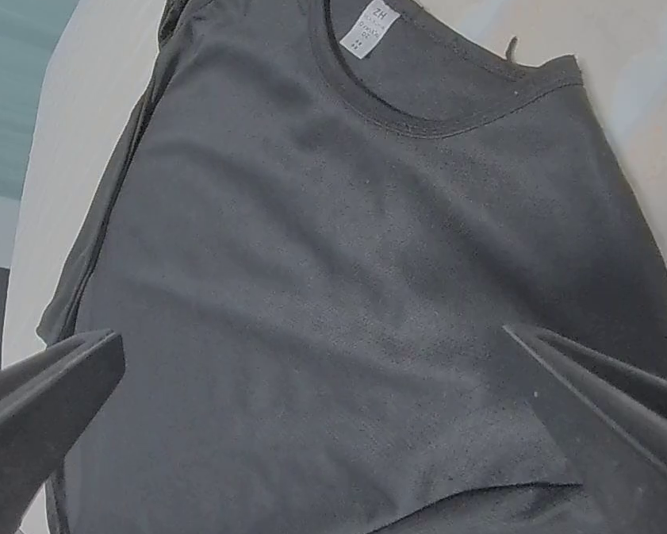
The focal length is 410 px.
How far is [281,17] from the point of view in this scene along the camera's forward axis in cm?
23.5

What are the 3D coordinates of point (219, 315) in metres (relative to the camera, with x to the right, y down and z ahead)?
(-0.069, 0.032, 0.254)

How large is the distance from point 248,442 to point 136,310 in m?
0.17

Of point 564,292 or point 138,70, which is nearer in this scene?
point 564,292

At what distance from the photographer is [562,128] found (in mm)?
131

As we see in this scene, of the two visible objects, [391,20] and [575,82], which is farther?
[391,20]

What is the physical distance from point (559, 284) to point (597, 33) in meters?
0.09

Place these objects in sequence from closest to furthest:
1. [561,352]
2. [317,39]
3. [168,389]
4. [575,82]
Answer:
1. [561,352]
2. [575,82]
3. [317,39]
4. [168,389]

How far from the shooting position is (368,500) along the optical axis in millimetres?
171

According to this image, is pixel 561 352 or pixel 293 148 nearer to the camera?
pixel 561 352

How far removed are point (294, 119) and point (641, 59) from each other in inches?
6.79

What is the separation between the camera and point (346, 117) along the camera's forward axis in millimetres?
196

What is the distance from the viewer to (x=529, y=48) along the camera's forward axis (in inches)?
5.56

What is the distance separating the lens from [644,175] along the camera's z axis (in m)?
0.12

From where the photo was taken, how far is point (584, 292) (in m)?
0.13

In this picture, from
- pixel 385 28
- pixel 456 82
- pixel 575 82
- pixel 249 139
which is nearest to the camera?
pixel 575 82

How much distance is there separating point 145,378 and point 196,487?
9.8 centimetres

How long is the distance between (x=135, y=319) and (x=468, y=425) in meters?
0.28

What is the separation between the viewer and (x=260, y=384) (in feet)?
0.73

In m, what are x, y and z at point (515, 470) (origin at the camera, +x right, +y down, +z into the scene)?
(0.060, 0.071, 0.135)

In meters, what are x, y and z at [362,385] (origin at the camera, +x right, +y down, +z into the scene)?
(0.013, 0.050, 0.180)

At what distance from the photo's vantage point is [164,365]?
0.29m

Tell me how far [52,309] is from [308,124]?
47.4 centimetres
